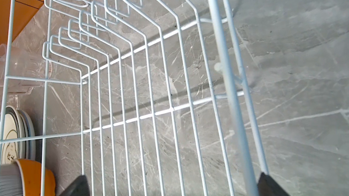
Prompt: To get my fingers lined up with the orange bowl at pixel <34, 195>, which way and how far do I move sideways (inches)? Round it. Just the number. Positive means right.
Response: -9

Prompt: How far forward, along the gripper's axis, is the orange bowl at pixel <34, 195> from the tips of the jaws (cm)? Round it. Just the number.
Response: 15

